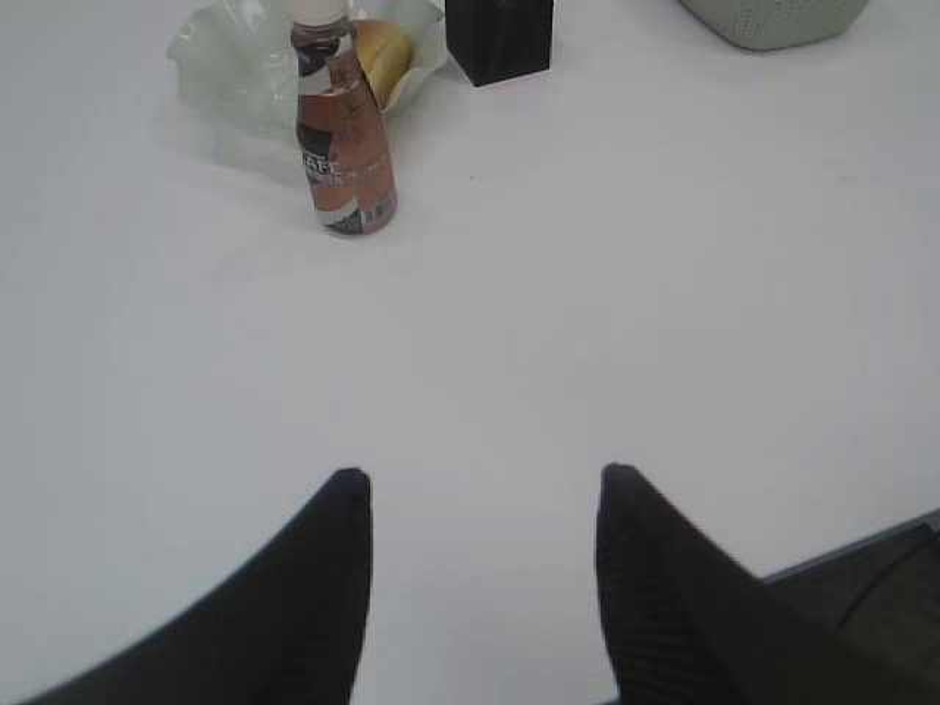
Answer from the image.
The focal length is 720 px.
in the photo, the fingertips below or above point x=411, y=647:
Above.
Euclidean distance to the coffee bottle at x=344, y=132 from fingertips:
14 inches.
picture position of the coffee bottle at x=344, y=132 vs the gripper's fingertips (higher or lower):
Higher.
